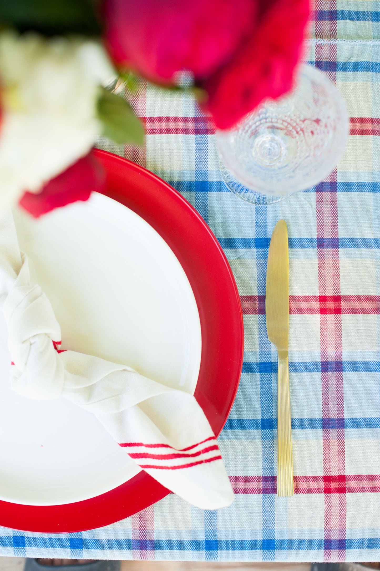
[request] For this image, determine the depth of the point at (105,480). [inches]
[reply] About 17.5 in
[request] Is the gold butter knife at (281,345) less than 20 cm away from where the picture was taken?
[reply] No
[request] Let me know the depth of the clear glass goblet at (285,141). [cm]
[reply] About 46.0 cm
